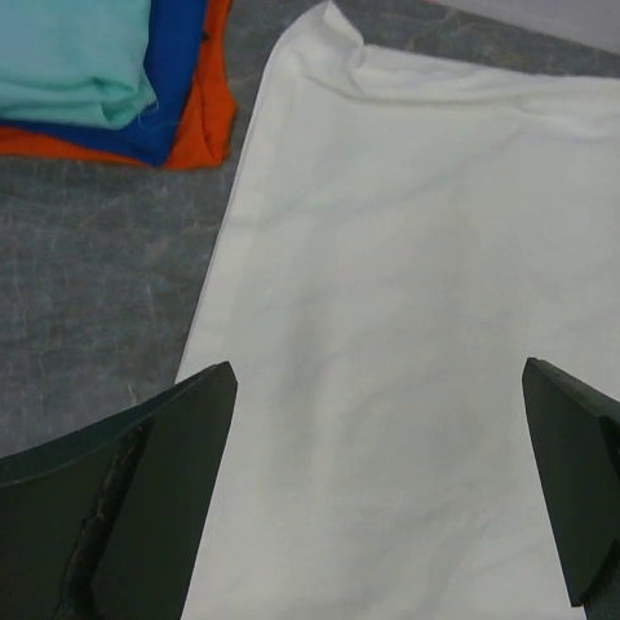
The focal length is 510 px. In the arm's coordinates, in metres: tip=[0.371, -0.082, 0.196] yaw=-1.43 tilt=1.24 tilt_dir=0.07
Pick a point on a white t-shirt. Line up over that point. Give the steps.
White t-shirt: pixel (441, 222)
Spot straight below the gripper: (321, 441)
Gap right in the picture ≈ 0.086 m
Gap up in the picture ≈ 0.165 m
Picture right, in the arm's axes = (cos(yaw), sin(yaw)) = (cos(-1.43), sin(-1.43)) = (0.140, -0.990)
Picture up, in the arm's axes = (-sin(yaw), cos(yaw)) = (0.990, 0.140)
Move = gap right · picture right + gap up · picture up = 0.086 · (0.140, -0.990) + 0.165 · (0.990, 0.140) = (0.175, -0.062) m
Goal = tip + move = (0.371, -0.082) + (0.175, -0.062) = (0.546, -0.144) m
Distance to move = √(0.175² + (-0.062)²) = 0.186 m
Lined up already (within 0.02 m)? 0.186 ≥ 0.02, so no
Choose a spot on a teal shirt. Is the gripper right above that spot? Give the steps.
Teal shirt: pixel (56, 61)
Spot straight below the gripper: (321, 441)
Gap right in the picture ≈ -0.171 m
Gap up in the picture ≈ 0.209 m
Picture right, in the arm's axes = (cos(yaw), sin(yaw)) = (cos(-1.43), sin(-1.43)) = (0.140, -0.990)
Picture up, in the arm's axes = (-sin(yaw), cos(yaw)) = (0.990, 0.140)
Move = gap right · picture right + gap up · picture up = -0.171 · (0.140, -0.990) + 0.209 · (0.990, 0.140) = (0.183, 0.199) m
Goal = tip + move = (0.371, -0.082) + (0.183, 0.199) = (0.554, 0.117) m
Distance to move = √(0.183² + 0.199²) = 0.270 m
Lined up (within 0.02 m)? 0.270 ≥ 0.02, so no
